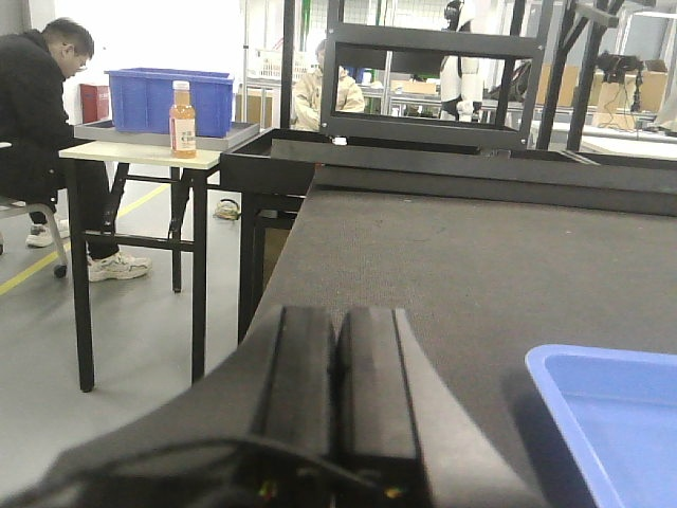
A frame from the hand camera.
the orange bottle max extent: 0.19 meters
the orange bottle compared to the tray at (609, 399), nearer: the tray
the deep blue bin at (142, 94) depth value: 1.43 meters
